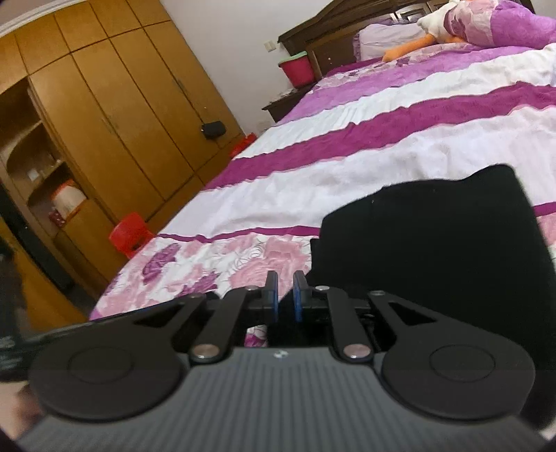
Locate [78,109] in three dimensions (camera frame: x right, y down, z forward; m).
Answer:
(-1.492, -0.773, 1.336)

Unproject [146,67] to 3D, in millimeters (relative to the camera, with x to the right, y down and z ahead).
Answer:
(-1213, -1324, 1807)

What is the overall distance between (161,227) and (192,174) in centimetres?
54.9

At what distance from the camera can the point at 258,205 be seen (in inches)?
18.81

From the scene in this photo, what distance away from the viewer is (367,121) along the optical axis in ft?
1.83

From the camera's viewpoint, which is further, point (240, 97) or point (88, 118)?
point (240, 97)

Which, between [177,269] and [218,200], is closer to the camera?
[177,269]

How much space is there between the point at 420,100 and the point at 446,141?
261mm

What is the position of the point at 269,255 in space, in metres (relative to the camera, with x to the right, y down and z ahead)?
(-0.017, 0.053, 0.339)

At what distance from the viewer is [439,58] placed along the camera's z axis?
2.359 feet

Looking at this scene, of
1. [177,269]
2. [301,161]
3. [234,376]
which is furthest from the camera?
[301,161]

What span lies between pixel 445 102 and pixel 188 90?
2340 millimetres

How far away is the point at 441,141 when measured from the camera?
0.30 meters

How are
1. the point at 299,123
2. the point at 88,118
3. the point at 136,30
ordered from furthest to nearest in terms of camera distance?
the point at 136,30 → the point at 88,118 → the point at 299,123

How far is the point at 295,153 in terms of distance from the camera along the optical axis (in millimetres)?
649

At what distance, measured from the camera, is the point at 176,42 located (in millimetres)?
2050

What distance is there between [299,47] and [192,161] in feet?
4.41

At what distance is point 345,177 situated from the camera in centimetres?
37.6

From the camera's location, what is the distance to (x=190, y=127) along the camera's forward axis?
216.3 centimetres

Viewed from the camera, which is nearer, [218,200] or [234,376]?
[234,376]

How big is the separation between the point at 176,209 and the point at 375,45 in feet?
6.38

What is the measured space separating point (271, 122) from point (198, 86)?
32.82 inches

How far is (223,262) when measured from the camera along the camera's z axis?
0.38m
